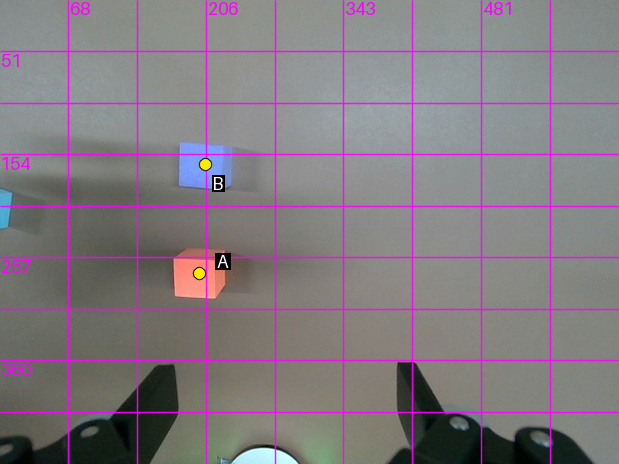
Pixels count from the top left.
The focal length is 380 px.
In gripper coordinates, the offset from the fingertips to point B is 13.1 centimetres left, 11.3 centimetres up and 36.4 centimetres forward.
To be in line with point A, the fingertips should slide 15.0 centimetres left.
